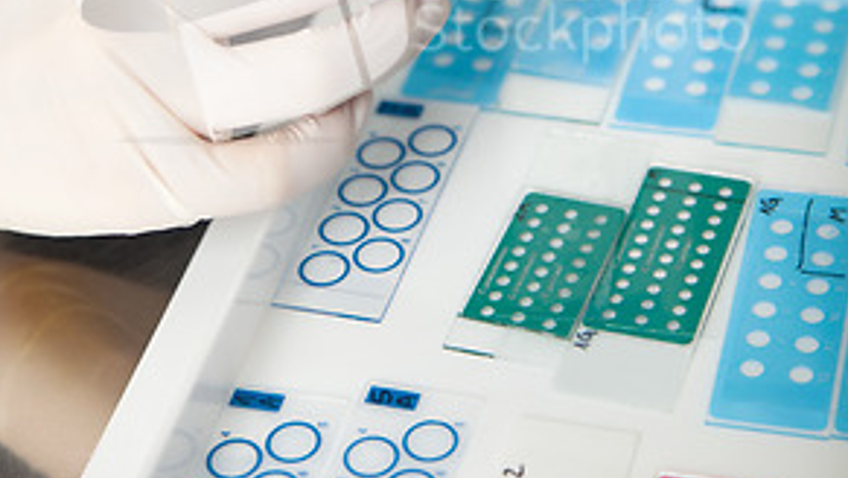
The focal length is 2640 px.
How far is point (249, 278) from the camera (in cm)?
56.6
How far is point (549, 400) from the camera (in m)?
0.547
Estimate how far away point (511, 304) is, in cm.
56.7
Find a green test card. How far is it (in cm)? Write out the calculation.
Position in the image: (668, 255)
Opposite edges: (625, 333), (712, 176)
Apparent span = sqrt((712 - 625)^2 + (333 - 176)^2) = 179 px
Real span: about 3.9 cm
Distance from the camera = focal length * real span / apparent span = 2640 * 3.9 / 179 = 57.5 cm
